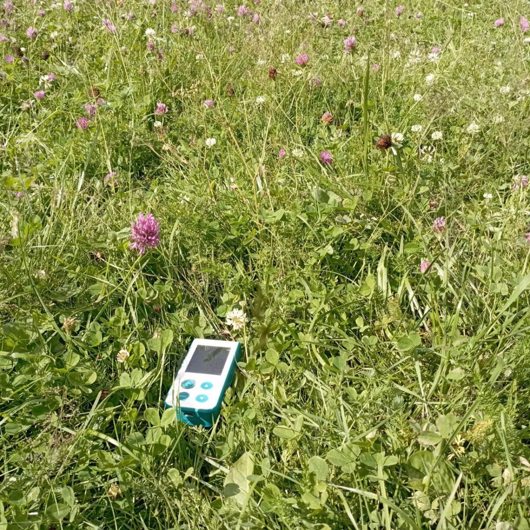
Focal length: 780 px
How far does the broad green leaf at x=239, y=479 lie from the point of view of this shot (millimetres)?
581 millimetres
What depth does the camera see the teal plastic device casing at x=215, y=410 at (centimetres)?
62.5 centimetres
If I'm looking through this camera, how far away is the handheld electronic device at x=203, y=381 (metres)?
0.645 metres
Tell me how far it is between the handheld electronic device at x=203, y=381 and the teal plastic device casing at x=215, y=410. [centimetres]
3.0 centimetres
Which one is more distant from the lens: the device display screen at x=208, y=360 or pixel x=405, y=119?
Pixel x=405, y=119
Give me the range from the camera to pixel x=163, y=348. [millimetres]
673 millimetres
